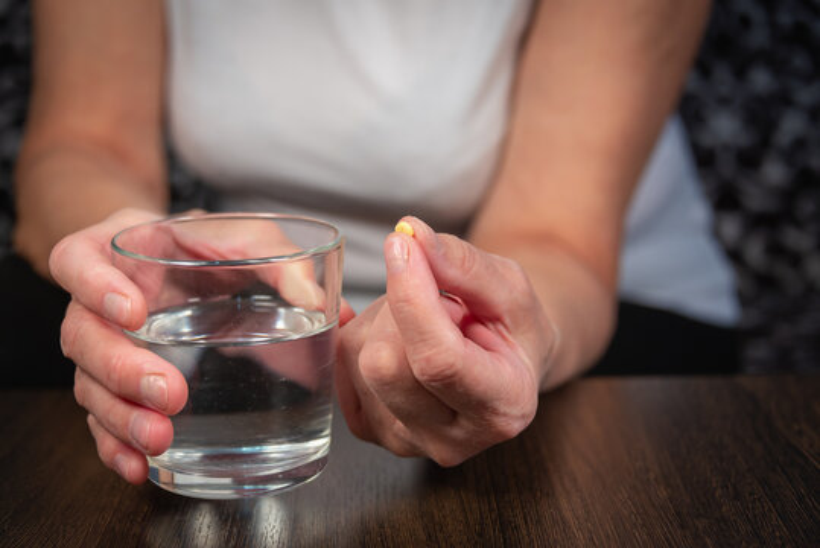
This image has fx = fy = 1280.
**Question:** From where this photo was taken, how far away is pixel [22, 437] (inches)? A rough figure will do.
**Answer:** 21

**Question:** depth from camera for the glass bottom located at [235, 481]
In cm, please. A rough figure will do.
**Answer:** 45

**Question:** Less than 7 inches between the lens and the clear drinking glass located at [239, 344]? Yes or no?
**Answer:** no

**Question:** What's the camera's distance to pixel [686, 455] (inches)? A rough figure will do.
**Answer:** 20

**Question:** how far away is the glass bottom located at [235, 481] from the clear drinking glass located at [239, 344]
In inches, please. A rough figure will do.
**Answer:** 2

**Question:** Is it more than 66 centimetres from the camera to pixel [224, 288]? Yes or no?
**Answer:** no

